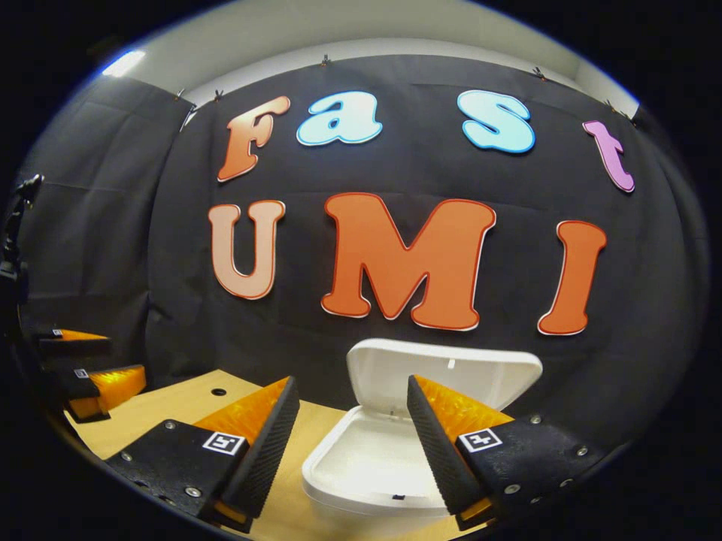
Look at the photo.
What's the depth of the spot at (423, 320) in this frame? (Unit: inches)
Looks like 19.5 in.
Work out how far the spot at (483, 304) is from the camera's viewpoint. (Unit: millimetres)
468 mm, roughly.
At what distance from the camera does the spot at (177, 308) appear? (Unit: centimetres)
The camera is 61.2 cm from the spot at (177, 308).
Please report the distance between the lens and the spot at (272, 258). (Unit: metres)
I'd estimate 0.591 m.
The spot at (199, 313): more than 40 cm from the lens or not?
yep
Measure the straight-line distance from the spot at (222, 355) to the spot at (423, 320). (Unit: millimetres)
Estimated: 671 mm.
